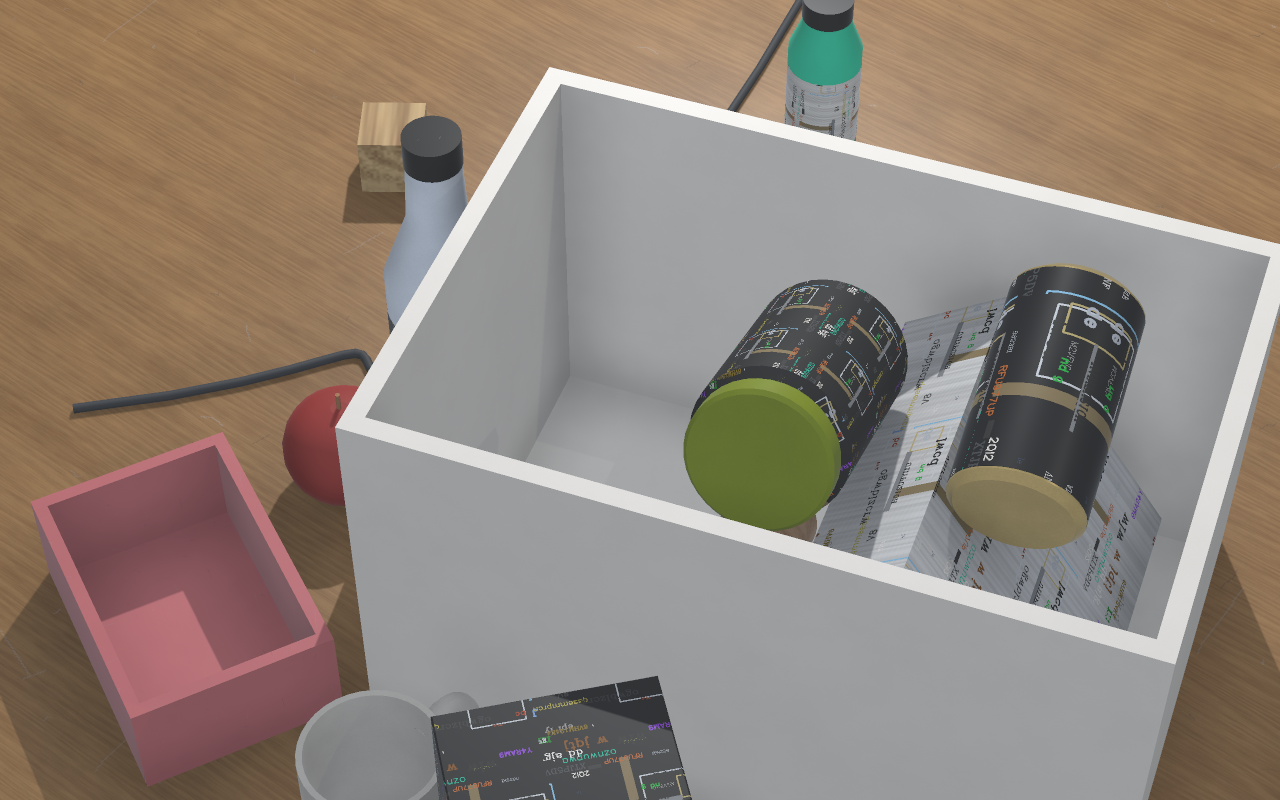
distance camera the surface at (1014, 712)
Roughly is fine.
1.2m
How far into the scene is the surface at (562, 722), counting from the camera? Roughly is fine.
1.1m
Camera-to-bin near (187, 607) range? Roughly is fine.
1.4m
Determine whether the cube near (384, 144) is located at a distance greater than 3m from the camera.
no
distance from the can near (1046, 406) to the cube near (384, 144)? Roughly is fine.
0.5m
